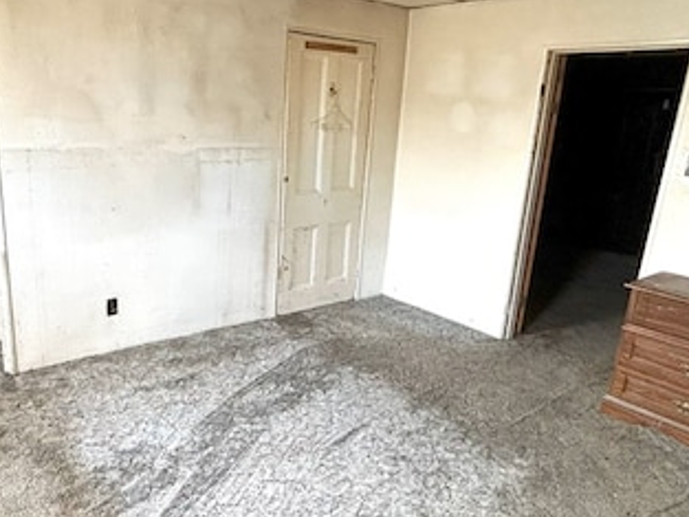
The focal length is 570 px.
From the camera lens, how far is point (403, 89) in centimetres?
462

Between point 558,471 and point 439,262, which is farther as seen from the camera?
point 439,262

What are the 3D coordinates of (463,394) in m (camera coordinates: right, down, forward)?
(0.64, 0.77, 3.32)

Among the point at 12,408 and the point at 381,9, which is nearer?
the point at 12,408

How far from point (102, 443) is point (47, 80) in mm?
1860

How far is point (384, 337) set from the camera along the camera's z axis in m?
4.08

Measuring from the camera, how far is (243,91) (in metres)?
3.66

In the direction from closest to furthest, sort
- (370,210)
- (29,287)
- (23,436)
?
1. (23,436)
2. (29,287)
3. (370,210)

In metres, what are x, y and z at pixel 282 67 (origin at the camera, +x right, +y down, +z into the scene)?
(-0.44, -1.27, 3.82)

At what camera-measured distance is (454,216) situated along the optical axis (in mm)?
4428

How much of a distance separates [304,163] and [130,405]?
6.98 ft

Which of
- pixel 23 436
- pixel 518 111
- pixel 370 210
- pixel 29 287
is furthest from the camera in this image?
pixel 370 210

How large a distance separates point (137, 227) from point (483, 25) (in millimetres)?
2692

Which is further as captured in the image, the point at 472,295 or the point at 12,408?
the point at 472,295

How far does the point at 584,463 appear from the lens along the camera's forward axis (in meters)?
2.75

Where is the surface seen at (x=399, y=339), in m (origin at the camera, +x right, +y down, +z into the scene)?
(0.35, 0.57, 4.07)

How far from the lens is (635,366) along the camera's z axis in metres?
3.16

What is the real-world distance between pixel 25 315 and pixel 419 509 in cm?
229

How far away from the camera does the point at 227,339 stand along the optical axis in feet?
12.4

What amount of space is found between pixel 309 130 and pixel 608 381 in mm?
2507

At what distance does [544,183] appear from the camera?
4.01m

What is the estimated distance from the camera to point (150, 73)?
3.22m

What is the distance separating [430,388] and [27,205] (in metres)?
2.45
